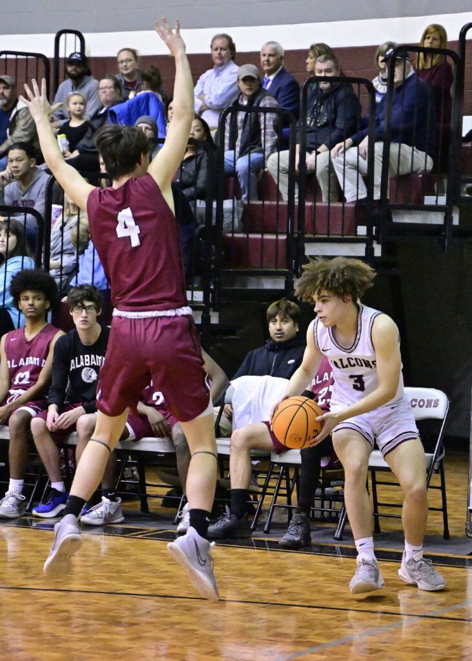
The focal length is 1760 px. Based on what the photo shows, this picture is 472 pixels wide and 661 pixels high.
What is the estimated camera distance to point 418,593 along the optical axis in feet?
27.1

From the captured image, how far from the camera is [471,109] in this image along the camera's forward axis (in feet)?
59.3

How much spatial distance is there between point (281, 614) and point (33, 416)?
504 cm

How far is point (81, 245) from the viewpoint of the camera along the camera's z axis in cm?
1489

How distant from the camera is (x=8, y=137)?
19.1m

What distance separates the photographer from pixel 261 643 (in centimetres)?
668

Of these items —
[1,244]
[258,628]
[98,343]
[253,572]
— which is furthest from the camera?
[1,244]

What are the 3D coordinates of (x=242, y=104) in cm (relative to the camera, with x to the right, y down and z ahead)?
(6, -210, 1633)

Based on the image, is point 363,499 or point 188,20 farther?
point 188,20

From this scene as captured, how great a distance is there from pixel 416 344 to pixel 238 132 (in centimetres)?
376

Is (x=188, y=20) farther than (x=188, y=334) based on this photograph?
Yes

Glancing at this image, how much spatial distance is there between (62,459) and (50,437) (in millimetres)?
1542

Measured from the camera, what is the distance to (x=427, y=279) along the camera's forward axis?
17.9m

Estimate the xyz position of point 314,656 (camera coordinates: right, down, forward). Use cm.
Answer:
(28, 118, 634)

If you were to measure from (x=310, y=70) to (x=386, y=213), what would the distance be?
124 inches

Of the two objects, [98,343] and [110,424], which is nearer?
[110,424]

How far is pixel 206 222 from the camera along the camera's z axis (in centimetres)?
1331

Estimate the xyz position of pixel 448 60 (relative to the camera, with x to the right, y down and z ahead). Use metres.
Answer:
(2.13, -2.71, 17.68)

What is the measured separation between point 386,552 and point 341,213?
459 centimetres

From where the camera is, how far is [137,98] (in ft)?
56.9

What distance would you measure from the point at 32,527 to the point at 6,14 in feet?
39.8

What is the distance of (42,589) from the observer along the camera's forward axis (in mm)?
8109

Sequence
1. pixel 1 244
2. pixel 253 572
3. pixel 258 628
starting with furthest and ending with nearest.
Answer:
pixel 1 244 → pixel 253 572 → pixel 258 628
